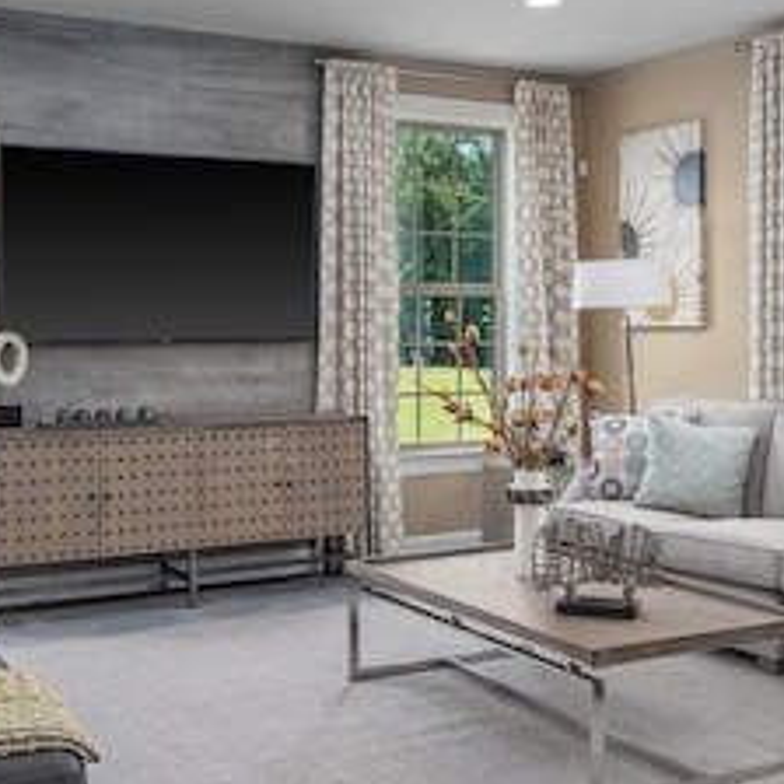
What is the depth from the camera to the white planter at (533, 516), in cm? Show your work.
Edges: (529, 468), (529, 578)
Actual span across the line of sight ~ 35.3 cm
Span in the image = 578 - 468 = 110 px
Focal length ~ 1260 px
Depth = focal length * actual span / span in the image = 1260 * 35.3 / 110 = 404.3 cm
